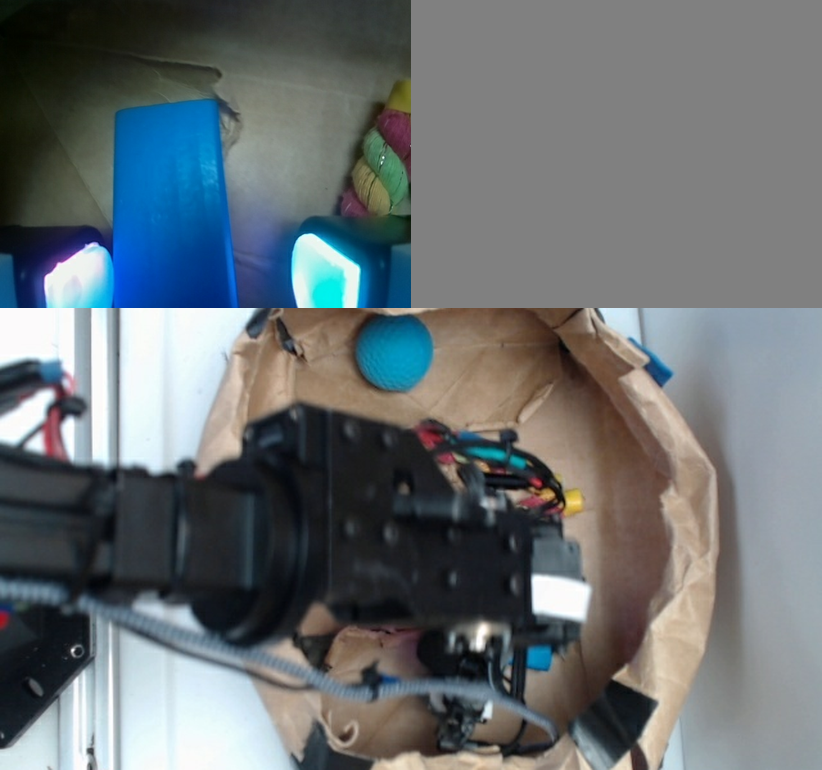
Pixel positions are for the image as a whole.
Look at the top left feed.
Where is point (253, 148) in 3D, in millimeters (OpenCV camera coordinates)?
(16, -2, 78)

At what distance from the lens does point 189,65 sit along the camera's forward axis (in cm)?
8.1

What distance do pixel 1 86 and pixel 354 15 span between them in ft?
0.42

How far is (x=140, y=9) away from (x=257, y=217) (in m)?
0.08

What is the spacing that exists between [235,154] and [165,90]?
3.2 cm

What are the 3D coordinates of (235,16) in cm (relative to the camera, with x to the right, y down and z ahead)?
(1.0, -4.6, 7.9)

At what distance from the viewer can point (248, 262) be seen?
0.07 m

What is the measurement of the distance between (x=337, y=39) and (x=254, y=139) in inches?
1.80

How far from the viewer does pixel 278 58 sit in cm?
8.2

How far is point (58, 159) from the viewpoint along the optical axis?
77mm

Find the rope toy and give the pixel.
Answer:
(392, 156)

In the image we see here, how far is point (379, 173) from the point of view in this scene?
0.222 feet

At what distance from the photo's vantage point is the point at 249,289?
72 mm

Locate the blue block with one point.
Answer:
[170, 212]

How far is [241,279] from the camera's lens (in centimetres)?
7.3

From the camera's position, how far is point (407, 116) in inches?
2.62
